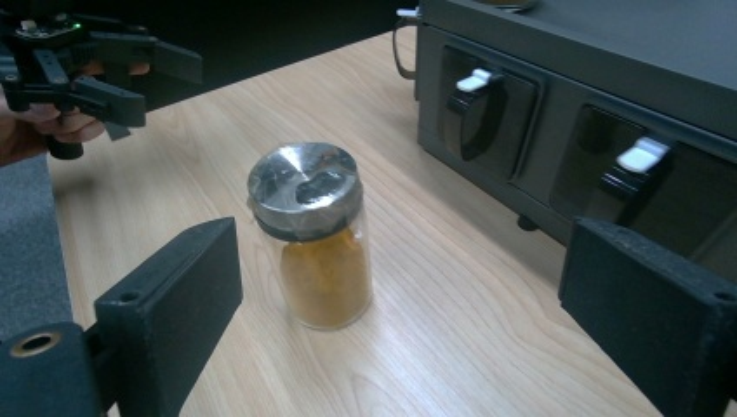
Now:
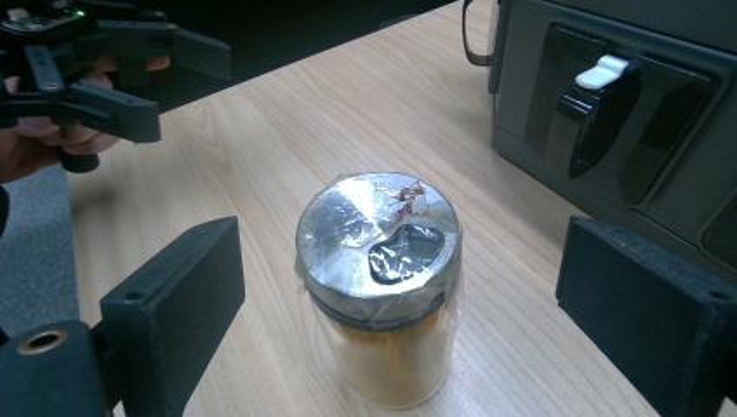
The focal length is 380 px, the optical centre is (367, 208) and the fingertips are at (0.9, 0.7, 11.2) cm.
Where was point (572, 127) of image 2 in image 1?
[457, 119]
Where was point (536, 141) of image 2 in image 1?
[440, 133]
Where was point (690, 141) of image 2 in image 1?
[534, 130]
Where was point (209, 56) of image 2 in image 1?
[184, 64]
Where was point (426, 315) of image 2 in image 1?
[335, 231]
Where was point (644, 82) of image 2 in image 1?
[508, 90]
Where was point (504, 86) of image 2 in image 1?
[421, 93]
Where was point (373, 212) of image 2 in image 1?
[301, 165]
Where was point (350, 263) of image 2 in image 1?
[283, 194]
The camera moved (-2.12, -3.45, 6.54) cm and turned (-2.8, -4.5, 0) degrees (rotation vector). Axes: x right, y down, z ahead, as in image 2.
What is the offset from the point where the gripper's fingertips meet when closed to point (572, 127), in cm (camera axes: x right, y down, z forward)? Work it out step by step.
In image 1: (457, 119)
Lens distortion: small
Corrected for the turn = (457, 119) rotated by (2.8, 4.5, 0) degrees = (491, 97)
Disparity in x = 491 − 572 = -81 px
Pixels from centre = 491 − 367 = 124 px
Depth = (focal length × move right − pixels from centre × move ahead) ÷ disparity = (380 × (-2.12) − 124 × 6.54) ÷ (-81) = (-805.6 − 810.96) ÷ (-81) = -1616.56 ÷ (-81) = 20.0 cm
Right of the camera = (x − centre x) × depth ÷ focal length = (572 − 367) × 20.0 ÷ 380 = 10.8 cm
Down from the camera = (y − centre y) × depth ÷ focal length = (127 − 208) × 20.0 ÷ 380 = -4.3 cm
Offset = (right, down, depth) − fingertips = (10.8, -4.3, 20.0) − (0.9, 0.7, 11.2) = (9.9, -5.0, 8.8) cm
Is that point where the fingertips would close? no
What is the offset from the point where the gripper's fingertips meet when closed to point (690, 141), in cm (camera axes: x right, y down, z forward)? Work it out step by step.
In image 1: (534, 130)
Lens distortion: small
Corrected for the turn = (534, 130) rotated by (2.8, 4.5, 0) degrees = (573, 107)
Disparity in x = 573 − 690 = -117 px
Pixels from centre = 573 − 367 = 206 px
Depth = (focal length × move right − pixels from centre × move ahead) ÷ disparity = (380 × (-2.12) − 206 × 6.54) ÷ (-117) = (-805.6 − 1347.24) ÷ (-117) = -2152.84 ÷ (-117) = 18.4 cm
Right of the camera ≈ 15.8 cm
Down from the camera ≈ -3.3 cm
Offset = (right, down, depth) − fingertips = (15.8, -3.3, 18.4) − (0.9, 0.7, 11.2) = (14.9, -4.0, 7.2) cm
Is that point where the fingertips would close? no
